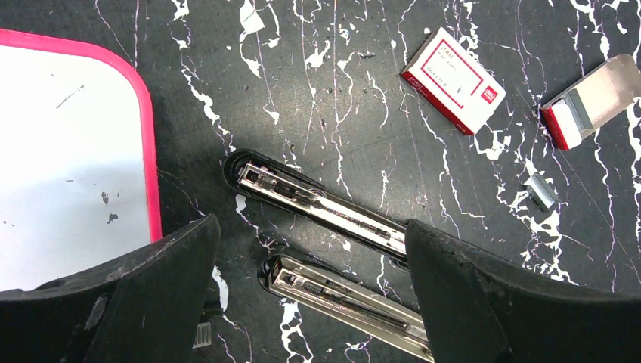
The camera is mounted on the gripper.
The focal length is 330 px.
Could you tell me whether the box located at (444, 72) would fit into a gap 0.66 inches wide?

No.

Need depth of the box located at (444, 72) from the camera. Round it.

It's about 9 inches away.

